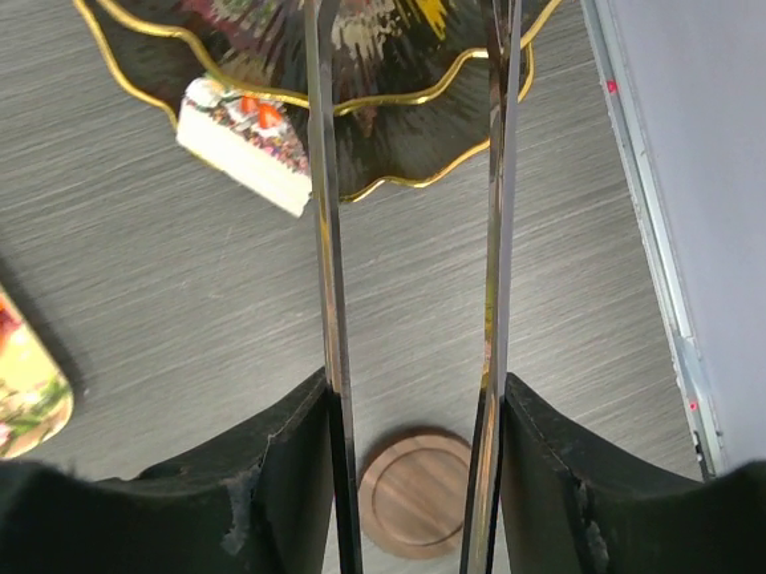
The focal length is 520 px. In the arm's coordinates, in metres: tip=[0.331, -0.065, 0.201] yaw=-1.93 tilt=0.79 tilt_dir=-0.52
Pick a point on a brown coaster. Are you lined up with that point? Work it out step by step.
Brown coaster: pixel (414, 481)
Where the gripper would land if lowered vertically: (375, 317)
Error right in the image ≈ 0.025 m
Error up in the image ≈ -0.107 m
Image right, in the arm's axes = (cos(yaw), sin(yaw)) = (cos(-1.93), sin(-1.93)) = (-0.352, -0.936)
Image up, in the arm's axes = (-sin(yaw), cos(yaw)) = (0.936, -0.352)
Move = error right * image right + error up * image up = 0.025 * (-0.352, -0.936) + (-0.107) * (0.936, -0.352) = (-0.109, 0.014) m
New position = tip + move = (0.331, -0.065) + (-0.109, 0.014) = (0.222, -0.051) m
Distance to move = sqrt((-0.109)^2 + 0.014^2) = 0.110 m
Lined up (within 0.02 m)? 0.110 >= 0.02, so no
